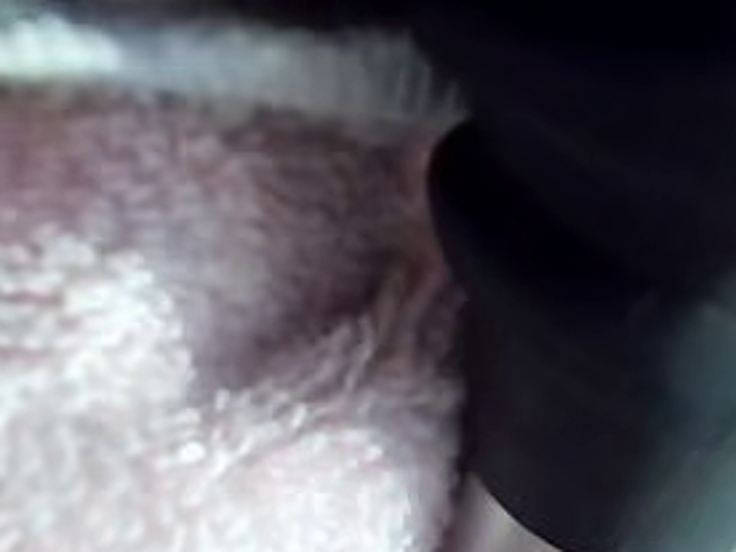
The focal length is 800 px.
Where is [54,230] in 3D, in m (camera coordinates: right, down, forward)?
(-0.032, -0.004, 0.088)

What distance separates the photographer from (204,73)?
3.72 inches

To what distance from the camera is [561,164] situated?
0.067 m

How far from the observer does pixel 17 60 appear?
0.092m

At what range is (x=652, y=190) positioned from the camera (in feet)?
0.204

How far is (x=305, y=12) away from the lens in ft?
0.304

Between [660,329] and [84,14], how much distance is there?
0.068m

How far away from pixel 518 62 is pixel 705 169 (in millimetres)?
17

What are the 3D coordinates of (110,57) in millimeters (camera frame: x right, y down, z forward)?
(-27, -23, 93)

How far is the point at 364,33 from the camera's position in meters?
0.091

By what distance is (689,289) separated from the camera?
0.065m

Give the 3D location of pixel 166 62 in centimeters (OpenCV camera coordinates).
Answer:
(-2.1, -2.2, 9.4)

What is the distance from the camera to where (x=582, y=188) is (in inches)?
2.64

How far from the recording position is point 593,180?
0.215ft

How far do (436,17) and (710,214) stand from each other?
1.12 inches
